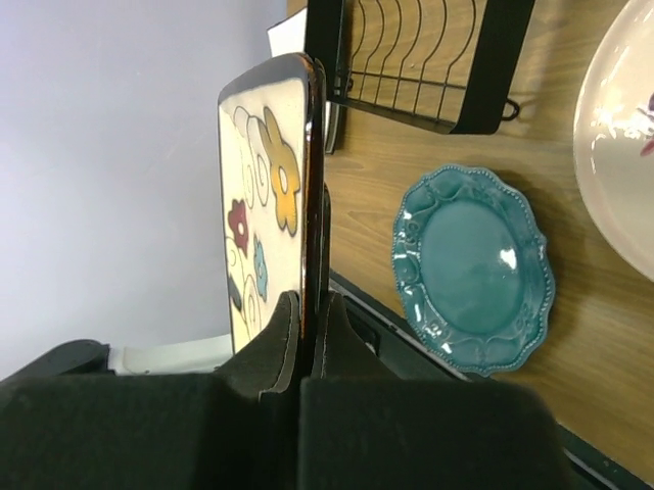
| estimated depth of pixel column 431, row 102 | 0.401 meters |
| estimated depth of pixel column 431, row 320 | 0.442 meters |
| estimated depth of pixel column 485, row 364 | 0.371 meters |
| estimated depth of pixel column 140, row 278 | 0.757 meters |
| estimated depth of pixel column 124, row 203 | 0.707 meters |
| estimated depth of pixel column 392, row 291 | 0.526 meters |
